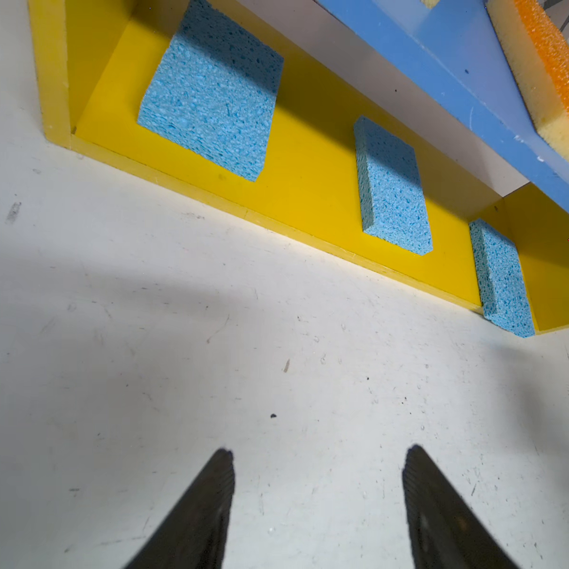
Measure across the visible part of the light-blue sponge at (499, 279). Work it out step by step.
Physical size ≈ 12.2 cm
Edges: (487, 223), (511, 331)
Size in the image = √((511 - 487)² + (331 - 223)²) = 111 px
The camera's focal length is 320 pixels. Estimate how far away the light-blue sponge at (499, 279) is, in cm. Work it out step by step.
Distance = focal length × physical size / size in the image = 320 × 12.2 / 111 = 35.2 cm
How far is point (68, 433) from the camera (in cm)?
13.6
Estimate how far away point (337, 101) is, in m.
0.320
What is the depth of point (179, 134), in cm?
19.4
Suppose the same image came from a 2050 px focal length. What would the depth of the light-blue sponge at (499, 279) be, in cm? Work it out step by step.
Distance = focal length × physical size / size in the image = 2050 × 12.2 / 111 = 225.3 cm
